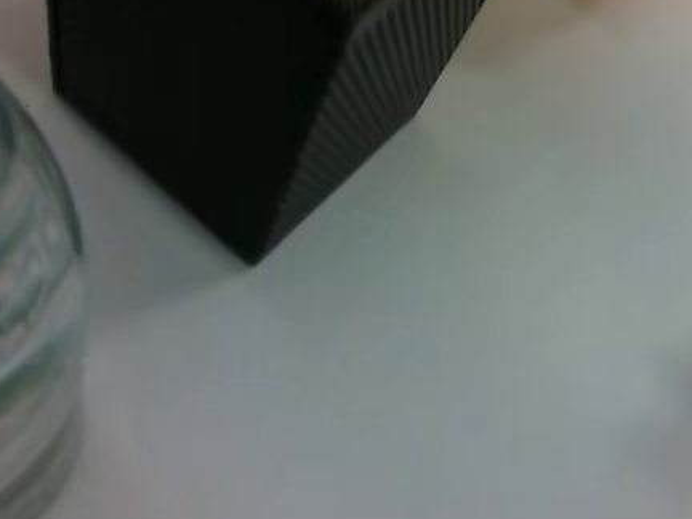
[request] Distance of the point at x=284, y=313 from the lens in mm? Roughly is fine.
[reply] 250 millimeters.
[request] Between the point at x=52, y=396 and the point at x=463, y=244, what's closest to the camera?
[reply] The point at x=52, y=396.
[request] Okay, the point at x=136, y=378 versus the point at x=639, y=202: which one's closer to the camera?
[reply] The point at x=136, y=378.
[request] dist the point at x=463, y=244 to the point at x=284, y=313 in mm? Roughly is fine.
[reply] 56 millimeters.
[request] What depth would a depth sensor at the camera report for the point at x=66, y=124 in mm? Roughly is fine.
[reply] 256 millimeters.
